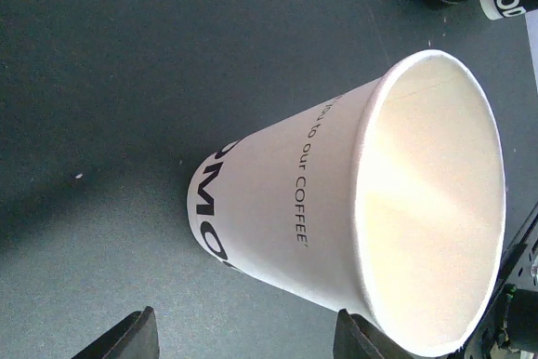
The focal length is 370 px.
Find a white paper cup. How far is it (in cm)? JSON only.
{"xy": [361, 206], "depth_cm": 8.9}
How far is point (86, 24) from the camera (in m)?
0.152
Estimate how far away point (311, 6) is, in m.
0.231
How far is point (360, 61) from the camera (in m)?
0.260
